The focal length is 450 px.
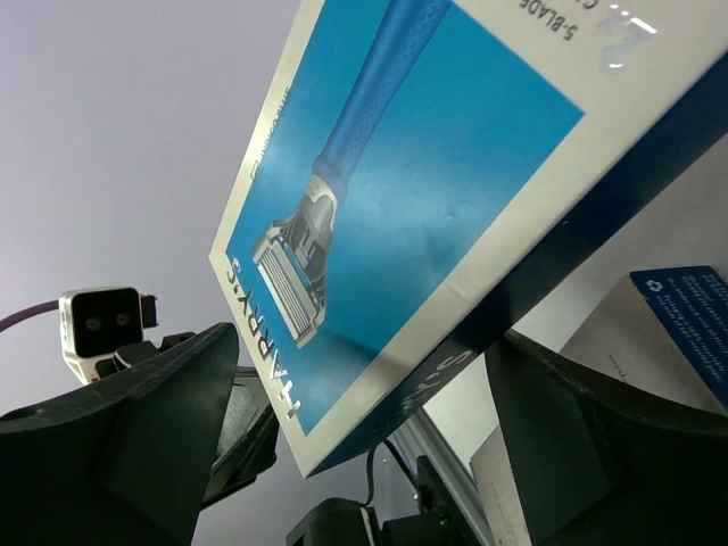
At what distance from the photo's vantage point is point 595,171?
0.252ft

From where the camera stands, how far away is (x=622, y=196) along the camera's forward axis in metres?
0.087

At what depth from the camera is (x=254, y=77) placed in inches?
22.84

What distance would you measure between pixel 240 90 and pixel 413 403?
54.7 cm

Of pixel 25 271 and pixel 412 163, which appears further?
pixel 25 271

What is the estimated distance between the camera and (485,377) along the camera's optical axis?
0.336 meters

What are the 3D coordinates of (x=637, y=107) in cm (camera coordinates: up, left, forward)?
(2.6, -4.4, 7.1)

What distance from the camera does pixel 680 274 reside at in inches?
5.80

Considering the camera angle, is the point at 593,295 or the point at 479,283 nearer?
the point at 479,283

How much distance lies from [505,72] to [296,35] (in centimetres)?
8.9

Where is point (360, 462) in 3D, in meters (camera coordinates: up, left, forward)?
(-0.304, 0.002, 0.710)

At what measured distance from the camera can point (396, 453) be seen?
1.840ft

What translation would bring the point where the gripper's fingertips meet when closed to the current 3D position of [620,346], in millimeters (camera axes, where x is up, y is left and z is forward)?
(-7, -91, 2)

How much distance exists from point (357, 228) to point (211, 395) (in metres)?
0.062

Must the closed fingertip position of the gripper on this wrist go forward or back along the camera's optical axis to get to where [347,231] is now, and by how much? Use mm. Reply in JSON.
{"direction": "back", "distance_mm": 18}

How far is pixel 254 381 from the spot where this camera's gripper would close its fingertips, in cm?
8.5

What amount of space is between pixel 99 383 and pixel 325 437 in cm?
7.3

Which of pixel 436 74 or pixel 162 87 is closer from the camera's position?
pixel 436 74

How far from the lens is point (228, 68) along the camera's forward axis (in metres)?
0.572

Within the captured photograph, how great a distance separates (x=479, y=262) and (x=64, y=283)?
2.059ft

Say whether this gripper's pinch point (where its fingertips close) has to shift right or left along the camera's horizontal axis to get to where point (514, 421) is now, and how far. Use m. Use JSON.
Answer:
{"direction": "right", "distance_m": 0.044}

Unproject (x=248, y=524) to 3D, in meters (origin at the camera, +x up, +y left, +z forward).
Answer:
(-0.393, 0.175, 0.688)

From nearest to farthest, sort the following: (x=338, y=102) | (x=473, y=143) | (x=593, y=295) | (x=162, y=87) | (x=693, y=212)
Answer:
(x=473, y=143), (x=338, y=102), (x=693, y=212), (x=593, y=295), (x=162, y=87)

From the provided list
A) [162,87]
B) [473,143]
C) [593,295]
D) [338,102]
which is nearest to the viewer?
[473,143]

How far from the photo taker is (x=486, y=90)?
0.094 meters

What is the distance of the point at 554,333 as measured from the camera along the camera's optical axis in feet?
0.802

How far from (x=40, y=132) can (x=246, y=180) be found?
1.688 feet
